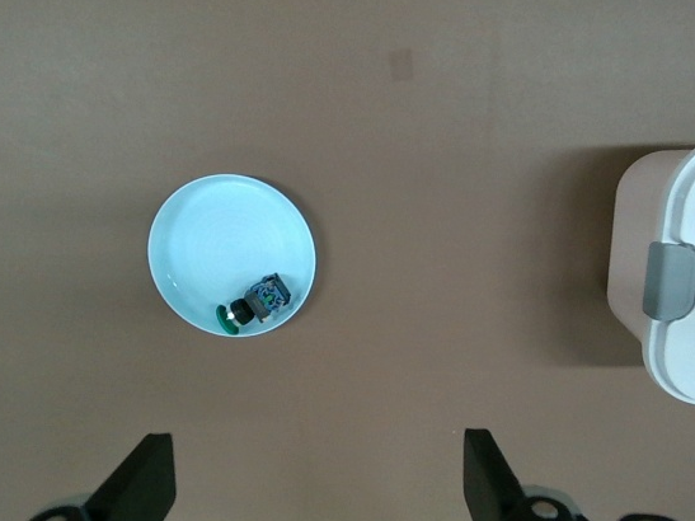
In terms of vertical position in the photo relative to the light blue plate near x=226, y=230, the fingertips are further down.
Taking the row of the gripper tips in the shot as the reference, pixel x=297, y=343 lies above it.
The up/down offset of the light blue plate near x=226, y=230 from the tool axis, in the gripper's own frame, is 5.5 cm up.
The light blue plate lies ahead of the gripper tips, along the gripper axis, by 38.8 cm.
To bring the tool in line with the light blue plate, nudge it left.
